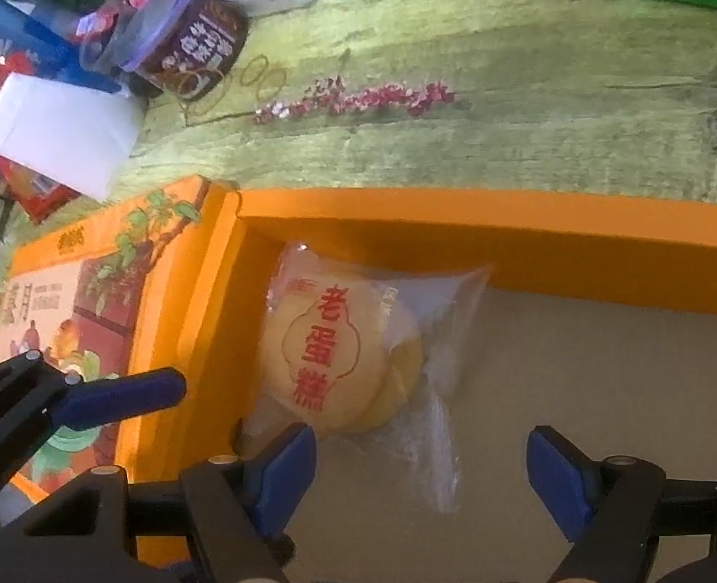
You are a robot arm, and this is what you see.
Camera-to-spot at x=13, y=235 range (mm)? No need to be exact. 741
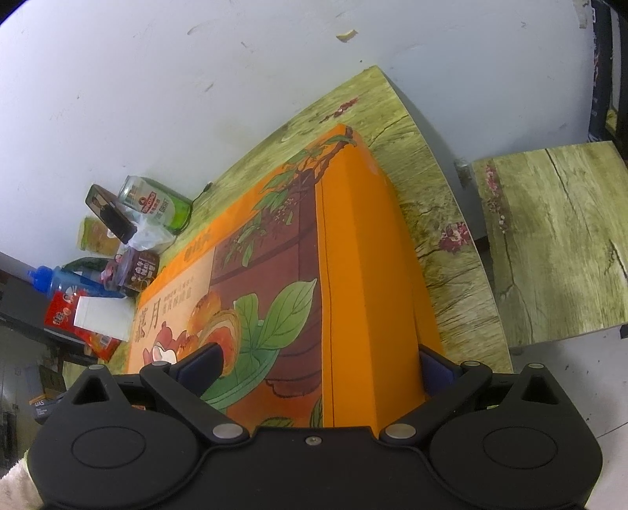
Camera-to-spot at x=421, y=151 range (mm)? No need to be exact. 262
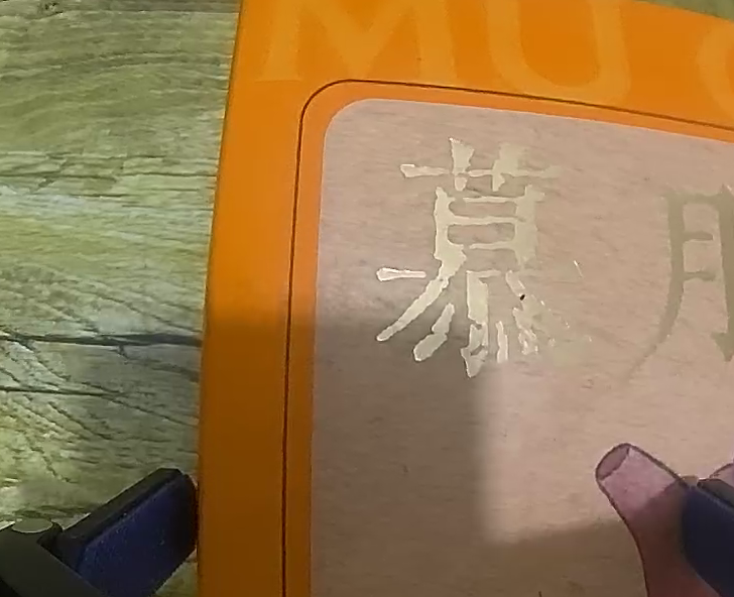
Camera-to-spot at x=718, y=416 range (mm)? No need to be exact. 153
